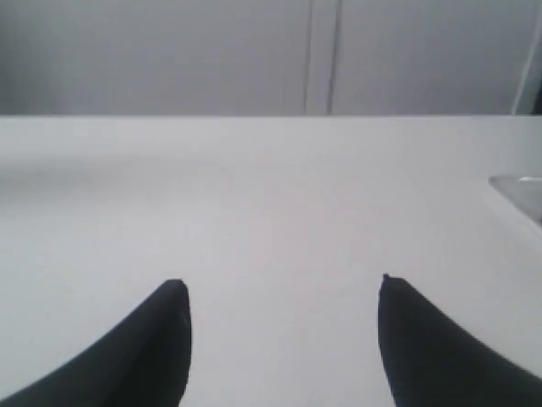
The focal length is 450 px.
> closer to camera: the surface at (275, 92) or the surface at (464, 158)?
the surface at (464, 158)
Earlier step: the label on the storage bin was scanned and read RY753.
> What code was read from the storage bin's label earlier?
RY753
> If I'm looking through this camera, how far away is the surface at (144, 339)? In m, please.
0.089 meters
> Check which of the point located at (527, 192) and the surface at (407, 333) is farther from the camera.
the point located at (527, 192)
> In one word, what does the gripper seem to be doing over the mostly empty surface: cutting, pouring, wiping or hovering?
Hovering
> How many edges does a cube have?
12 edges
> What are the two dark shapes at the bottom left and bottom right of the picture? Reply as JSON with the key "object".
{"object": "gripper fingers"}
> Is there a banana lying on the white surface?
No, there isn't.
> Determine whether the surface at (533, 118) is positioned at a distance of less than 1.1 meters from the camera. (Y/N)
Y
